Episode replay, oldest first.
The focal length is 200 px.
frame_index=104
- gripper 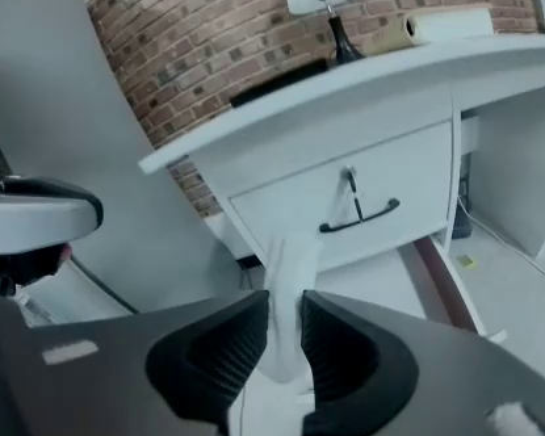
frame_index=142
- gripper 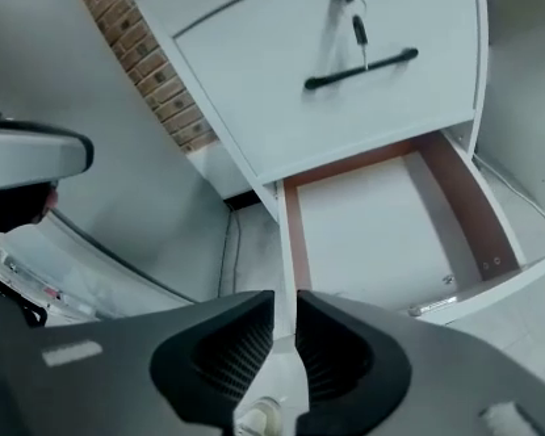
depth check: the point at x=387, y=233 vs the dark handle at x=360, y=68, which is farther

the point at x=387, y=233

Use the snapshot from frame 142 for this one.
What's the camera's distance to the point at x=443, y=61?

12.9 cm

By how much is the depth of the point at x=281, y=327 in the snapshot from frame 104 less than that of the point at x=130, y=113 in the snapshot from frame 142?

42.4 cm

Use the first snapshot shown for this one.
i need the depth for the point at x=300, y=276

11.1 cm

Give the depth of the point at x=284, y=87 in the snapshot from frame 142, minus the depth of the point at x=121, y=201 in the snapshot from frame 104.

-33.5 cm

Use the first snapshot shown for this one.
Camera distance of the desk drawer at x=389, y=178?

22.7 cm

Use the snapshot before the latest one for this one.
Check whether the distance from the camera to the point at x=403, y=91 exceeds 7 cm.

yep

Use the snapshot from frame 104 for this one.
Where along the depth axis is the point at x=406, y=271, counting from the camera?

39.1 cm

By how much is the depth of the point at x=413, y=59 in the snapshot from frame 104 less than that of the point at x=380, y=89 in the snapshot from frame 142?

6.6 cm

